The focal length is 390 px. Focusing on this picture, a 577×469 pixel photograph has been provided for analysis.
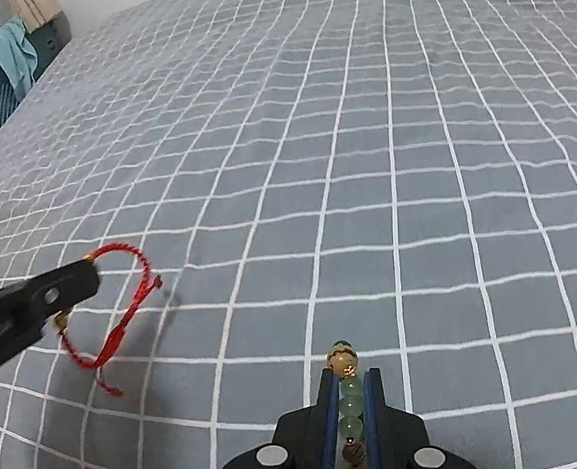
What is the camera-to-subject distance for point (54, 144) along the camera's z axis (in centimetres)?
56.0

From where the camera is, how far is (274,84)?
445mm

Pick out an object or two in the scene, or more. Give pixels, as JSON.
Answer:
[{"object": "bead bracelet", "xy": [349, 402]}]

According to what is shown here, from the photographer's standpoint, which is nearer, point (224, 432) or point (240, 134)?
point (224, 432)

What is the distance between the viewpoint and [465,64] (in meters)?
0.402

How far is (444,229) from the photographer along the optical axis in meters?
0.230

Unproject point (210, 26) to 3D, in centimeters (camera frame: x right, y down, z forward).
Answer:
(-17.5, -43.0, 70.5)

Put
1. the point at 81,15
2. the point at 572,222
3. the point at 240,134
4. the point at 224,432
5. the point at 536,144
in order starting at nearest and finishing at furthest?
the point at 224,432 < the point at 572,222 < the point at 536,144 < the point at 240,134 < the point at 81,15

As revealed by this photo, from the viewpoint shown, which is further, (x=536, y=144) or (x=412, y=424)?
(x=536, y=144)

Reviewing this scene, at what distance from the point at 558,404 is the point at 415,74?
0.374 meters

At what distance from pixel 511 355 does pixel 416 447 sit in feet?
0.417

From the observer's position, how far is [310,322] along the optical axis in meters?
0.208

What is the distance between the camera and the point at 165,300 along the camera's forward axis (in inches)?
9.79

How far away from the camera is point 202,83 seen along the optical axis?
20.15 inches

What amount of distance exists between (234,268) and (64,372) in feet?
0.488

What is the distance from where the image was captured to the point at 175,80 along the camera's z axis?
1.829 ft

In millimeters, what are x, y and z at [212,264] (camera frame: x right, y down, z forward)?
(-51, 19, 258)

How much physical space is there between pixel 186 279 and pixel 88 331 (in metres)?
0.087
